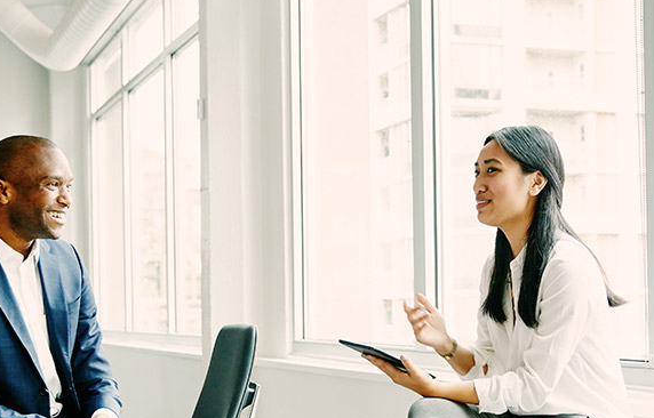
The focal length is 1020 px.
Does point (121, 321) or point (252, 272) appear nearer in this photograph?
point (252, 272)

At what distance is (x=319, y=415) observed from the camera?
4.14 metres

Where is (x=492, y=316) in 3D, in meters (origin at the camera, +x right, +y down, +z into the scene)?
(0.42, 0.28, 2.59)

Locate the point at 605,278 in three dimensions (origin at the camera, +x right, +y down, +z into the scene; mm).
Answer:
(666, 165, 2407)

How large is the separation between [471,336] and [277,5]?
2126 millimetres

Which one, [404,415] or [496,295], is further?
[404,415]

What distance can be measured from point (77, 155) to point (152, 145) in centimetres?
210

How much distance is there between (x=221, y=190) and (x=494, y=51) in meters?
1.92

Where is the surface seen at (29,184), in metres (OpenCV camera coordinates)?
(-0.72, -0.06, 2.53)

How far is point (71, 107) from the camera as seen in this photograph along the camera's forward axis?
31.1 feet

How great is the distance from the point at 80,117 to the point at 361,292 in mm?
5775

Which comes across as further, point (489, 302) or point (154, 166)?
point (154, 166)

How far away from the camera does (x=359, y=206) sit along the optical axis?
4.36 metres

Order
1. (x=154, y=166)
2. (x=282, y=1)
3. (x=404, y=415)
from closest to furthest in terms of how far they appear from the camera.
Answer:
(x=404, y=415), (x=282, y=1), (x=154, y=166)

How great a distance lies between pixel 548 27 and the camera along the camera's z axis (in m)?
3.18

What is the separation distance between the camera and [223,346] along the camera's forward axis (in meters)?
3.06

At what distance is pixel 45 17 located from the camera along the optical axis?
8.75m

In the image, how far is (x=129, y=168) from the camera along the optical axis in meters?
8.18

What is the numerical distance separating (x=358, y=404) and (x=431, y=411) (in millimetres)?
1542

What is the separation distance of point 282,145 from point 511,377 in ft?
8.98

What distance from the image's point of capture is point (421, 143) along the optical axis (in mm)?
3733

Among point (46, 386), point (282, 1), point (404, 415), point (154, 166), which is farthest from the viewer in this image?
point (154, 166)

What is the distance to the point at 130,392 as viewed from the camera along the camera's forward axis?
7.34 meters
